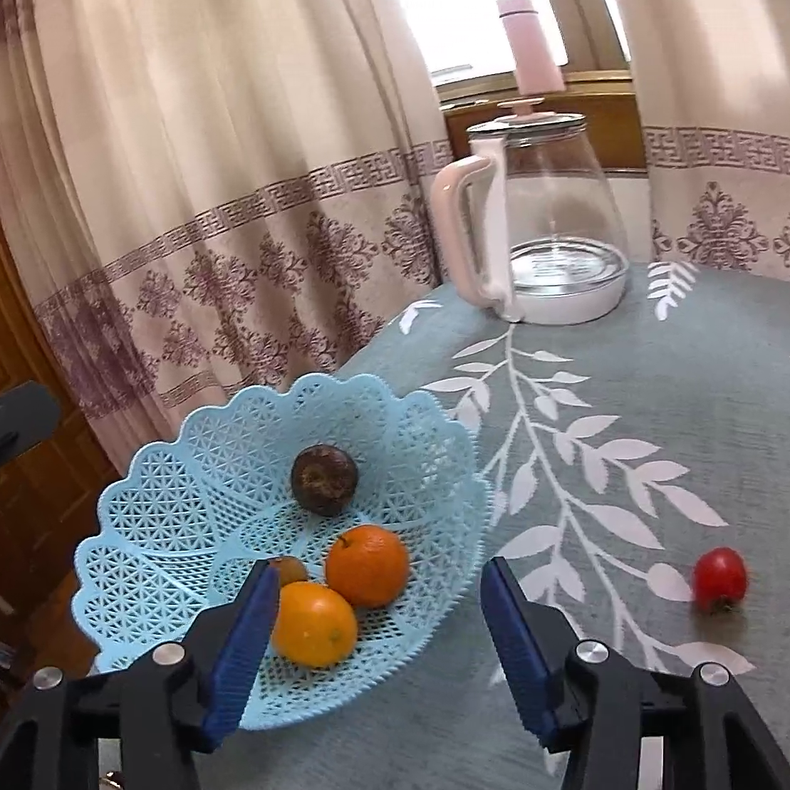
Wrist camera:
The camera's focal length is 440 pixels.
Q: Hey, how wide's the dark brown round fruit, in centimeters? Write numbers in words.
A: four centimetres
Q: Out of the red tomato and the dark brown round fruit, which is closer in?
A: the red tomato
